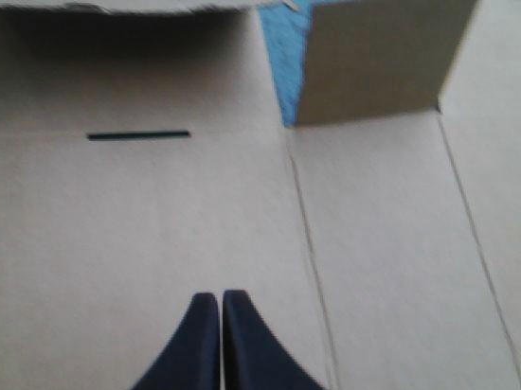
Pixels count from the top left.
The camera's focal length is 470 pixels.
Estimate the left/right move needed to align the gripper with the box located at (133, 227). [mm] Positive means right. If it isn't there, say "null".
-46
